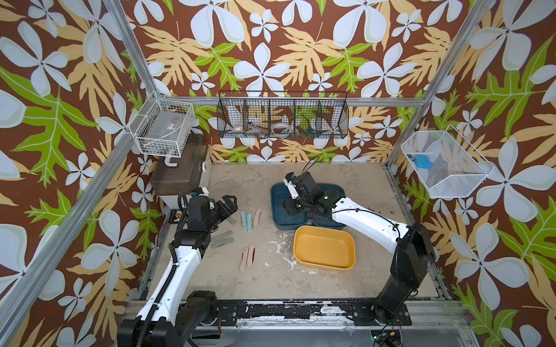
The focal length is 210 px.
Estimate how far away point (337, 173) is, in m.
1.191
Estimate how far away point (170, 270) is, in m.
0.483
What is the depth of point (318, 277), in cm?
84.0
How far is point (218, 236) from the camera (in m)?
0.938
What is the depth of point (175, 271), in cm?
48.3
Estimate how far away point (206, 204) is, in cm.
61.4
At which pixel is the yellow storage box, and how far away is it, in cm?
(320, 247), 91.2 cm
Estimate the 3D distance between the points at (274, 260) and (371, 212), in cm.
49.4
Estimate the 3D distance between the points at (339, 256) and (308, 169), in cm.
42.3
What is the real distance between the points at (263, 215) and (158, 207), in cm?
50.0
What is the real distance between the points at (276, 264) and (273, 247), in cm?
7.3
